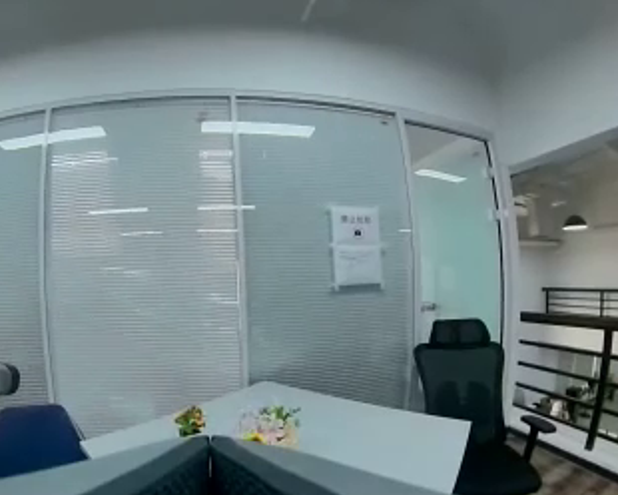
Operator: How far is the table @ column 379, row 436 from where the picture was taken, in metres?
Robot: It's about 0.952 m away.
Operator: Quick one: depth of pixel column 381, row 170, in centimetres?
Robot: It's 200.4 cm away.
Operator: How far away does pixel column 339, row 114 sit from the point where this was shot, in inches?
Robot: That's 77.0 in.
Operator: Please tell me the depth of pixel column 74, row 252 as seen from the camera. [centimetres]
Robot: Estimated at 126.7 cm.
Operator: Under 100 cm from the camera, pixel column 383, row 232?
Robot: no
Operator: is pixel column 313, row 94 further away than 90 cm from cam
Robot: yes
